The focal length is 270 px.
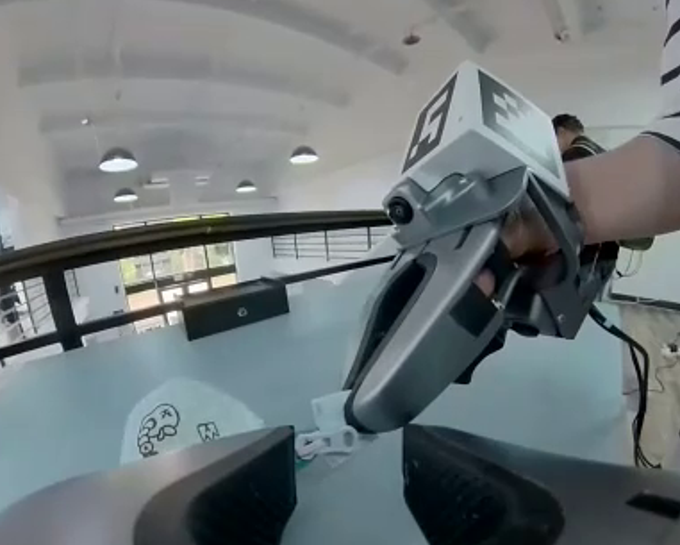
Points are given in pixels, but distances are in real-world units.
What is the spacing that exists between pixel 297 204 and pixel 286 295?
20.430 ft

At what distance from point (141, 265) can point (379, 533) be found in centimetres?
666.4

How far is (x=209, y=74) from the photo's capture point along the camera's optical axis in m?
3.527

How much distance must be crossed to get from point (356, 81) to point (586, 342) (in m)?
5.616

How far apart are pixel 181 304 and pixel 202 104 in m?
5.110

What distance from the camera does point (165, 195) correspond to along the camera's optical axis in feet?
18.683

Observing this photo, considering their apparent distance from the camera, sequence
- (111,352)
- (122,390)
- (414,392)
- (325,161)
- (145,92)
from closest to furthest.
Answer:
(414,392) < (122,390) < (111,352) < (145,92) < (325,161)

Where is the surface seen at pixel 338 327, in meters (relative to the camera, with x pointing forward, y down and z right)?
(0.534, 0.111, -0.004)

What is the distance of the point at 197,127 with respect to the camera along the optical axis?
4.590 metres

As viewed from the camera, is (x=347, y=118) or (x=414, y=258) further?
(x=347, y=118)

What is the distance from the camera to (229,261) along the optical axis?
6043 millimetres

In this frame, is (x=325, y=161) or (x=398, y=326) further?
(x=325, y=161)

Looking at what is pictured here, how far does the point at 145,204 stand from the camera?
5.545 meters

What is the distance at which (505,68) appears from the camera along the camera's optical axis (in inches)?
127.79

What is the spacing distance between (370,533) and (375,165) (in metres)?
5.843

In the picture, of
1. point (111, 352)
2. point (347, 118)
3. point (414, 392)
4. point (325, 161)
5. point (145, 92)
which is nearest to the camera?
point (414, 392)

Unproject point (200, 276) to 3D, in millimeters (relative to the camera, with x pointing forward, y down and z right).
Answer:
(5793, 47, -3156)

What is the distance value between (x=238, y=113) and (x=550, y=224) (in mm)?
5786

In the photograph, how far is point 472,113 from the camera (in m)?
0.102

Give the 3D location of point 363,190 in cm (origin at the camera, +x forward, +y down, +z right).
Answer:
(565.5, -175.4, 48.4)

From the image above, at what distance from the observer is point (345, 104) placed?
522.6cm

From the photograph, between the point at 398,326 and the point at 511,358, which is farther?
the point at 511,358

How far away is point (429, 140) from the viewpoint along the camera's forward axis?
0.454 ft
